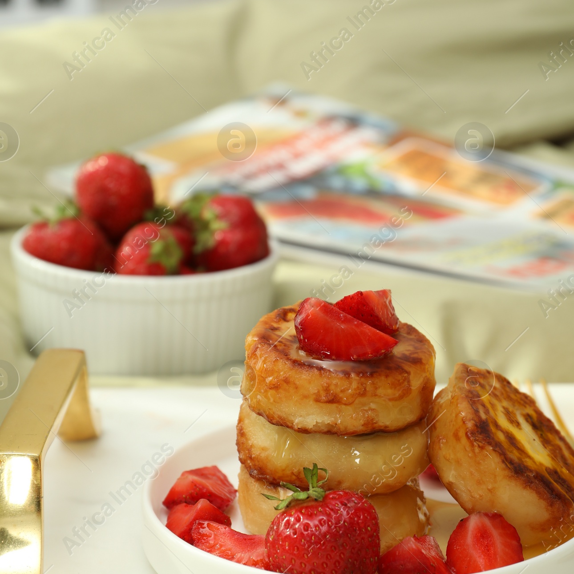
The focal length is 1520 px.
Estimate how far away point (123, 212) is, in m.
0.84
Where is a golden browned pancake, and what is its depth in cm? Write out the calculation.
Position in the image: (335, 382)
Edge pixels: (245, 372), (431, 393)
Span in the image = √((431 − 245)² + (393 − 372)²) = 187 px
Real span ≈ 7.2 cm
Distance from the camera = focal length × real span / span in the image = 1520 × 7.2 / 187 = 58.5 cm
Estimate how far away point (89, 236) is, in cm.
83.5
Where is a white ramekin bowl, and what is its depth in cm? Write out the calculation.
Position in the image: (142, 315)
Edge pixels: (20, 309), (268, 311)
Span in the image = √((268 − 20)² + (311 − 309)²) = 248 px
Real span ≈ 13.4 cm
Distance from the camera = focal length × real span / span in the image = 1520 × 13.4 / 248 = 82.1 cm
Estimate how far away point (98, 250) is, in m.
0.84
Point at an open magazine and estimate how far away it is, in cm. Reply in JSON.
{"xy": [379, 187], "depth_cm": 104.7}
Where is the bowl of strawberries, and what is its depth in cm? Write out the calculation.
Position in the image: (142, 275)
Edge pixels: (14, 264), (270, 285)
Span in the image = √((270 − 14)² + (285 − 264)²) = 257 px
Real span ≈ 14.0 cm
Distance from the camera = focal length × real span / span in the image = 1520 × 14.0 / 257 = 82.8 cm
